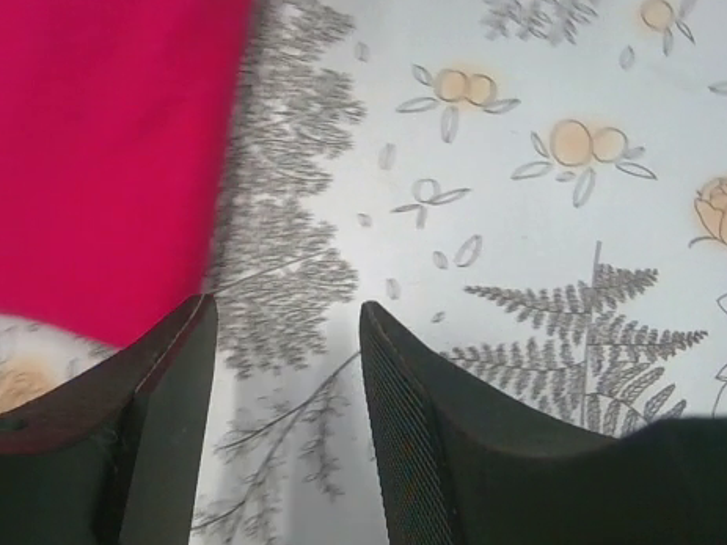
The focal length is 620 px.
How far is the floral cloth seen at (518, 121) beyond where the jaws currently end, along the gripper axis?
approximately 0.054m

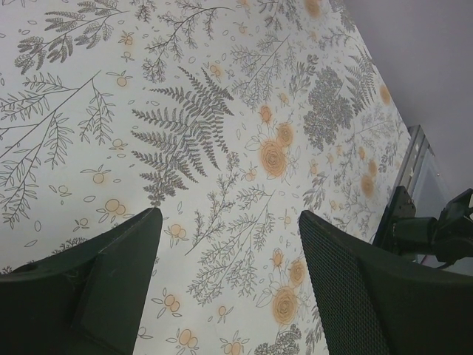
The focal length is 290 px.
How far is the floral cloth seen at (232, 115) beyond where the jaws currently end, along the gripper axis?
approximately 0.182m

